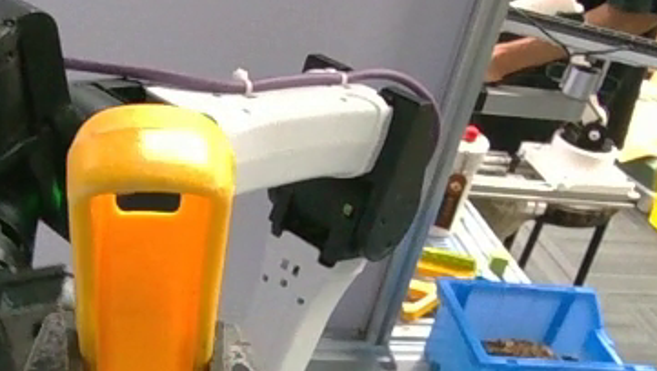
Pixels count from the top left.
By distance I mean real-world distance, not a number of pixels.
A straight line from pixel 503,222 to pixel 395,159 would be 1.048 m long.
The picture puts pixel 428,208 at a depth of 0.946 m.
Of pixel 228,293 and pixel 215,195, the more distant from the viewpoint is pixel 228,293.
